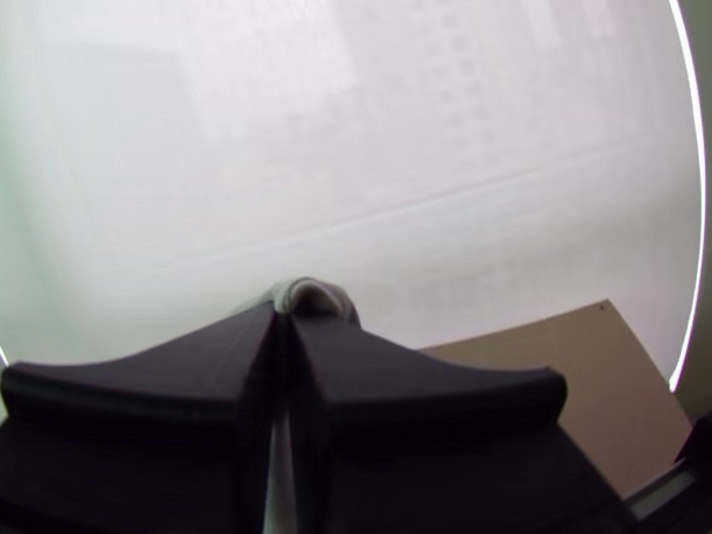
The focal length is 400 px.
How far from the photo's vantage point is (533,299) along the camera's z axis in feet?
2.054

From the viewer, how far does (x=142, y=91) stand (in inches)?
21.16

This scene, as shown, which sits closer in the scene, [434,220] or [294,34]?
[294,34]

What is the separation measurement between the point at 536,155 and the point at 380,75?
259mm

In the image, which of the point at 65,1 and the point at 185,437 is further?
the point at 65,1

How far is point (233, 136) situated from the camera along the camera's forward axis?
56.3cm

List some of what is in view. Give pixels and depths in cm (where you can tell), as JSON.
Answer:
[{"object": "wooden table", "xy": [589, 373], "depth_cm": 45.1}, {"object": "light-grey t-shirt", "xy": [315, 293]}, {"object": "large white panel", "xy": [284, 152], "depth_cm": 56.8}]

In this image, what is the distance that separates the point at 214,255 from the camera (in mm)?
652

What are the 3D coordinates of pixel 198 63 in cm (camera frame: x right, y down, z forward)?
(-23.2, -30.7, 51.5)

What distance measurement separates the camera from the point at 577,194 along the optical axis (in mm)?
554

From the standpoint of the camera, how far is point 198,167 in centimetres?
58.8

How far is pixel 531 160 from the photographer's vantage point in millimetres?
541

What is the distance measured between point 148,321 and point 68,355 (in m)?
0.341

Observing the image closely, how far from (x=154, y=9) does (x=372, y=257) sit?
53.3 centimetres

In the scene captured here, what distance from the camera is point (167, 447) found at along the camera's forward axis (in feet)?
0.125

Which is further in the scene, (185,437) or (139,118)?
(139,118)

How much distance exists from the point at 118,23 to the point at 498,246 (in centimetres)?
72.1

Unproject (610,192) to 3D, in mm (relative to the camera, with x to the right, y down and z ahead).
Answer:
(418, -98, 547)
